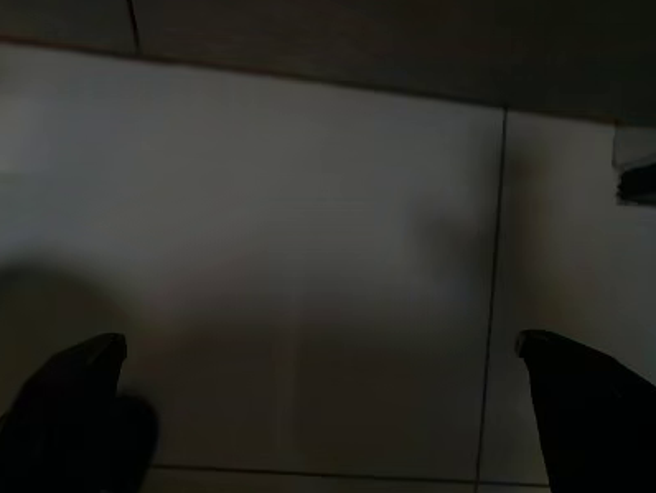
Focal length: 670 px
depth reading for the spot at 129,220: 63.1 centimetres
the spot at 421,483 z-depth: 69.1 centimetres
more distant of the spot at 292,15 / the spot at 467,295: the spot at 467,295
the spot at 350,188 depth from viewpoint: 68.5 centimetres
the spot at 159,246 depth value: 63.6 centimetres
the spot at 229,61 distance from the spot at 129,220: 17.7 centimetres
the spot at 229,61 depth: 62.2 centimetres
